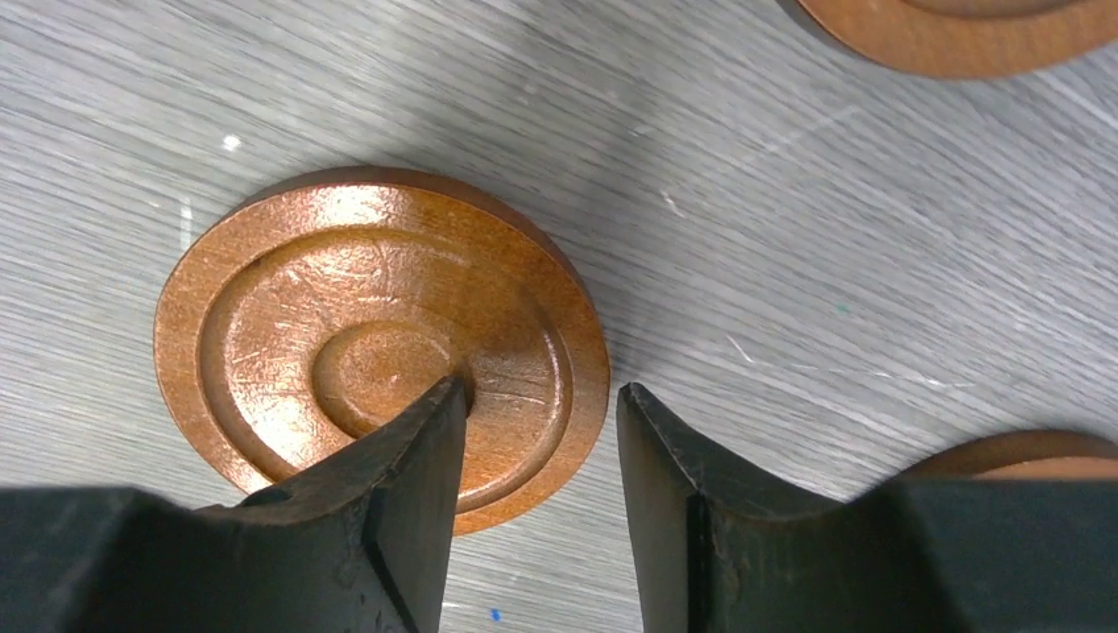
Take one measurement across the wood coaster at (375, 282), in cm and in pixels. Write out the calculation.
Real size ≈ 10.5 cm
Edge pixels: (161, 298), (608, 386)
Size in pixels = sqrt((608 - 161)^2 + (386 - 298)^2) = 456 px
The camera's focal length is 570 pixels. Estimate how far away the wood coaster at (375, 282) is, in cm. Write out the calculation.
Distance = focal length * real size / size in pixels = 570 * 10.5 / 456 = 13.1 cm
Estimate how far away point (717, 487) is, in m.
0.08
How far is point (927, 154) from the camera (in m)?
0.13
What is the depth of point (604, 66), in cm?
11.3
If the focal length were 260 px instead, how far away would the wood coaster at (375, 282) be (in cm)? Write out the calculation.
Distance = focal length * real size / size in pixels = 260 * 10.5 / 456 = 6.0 cm
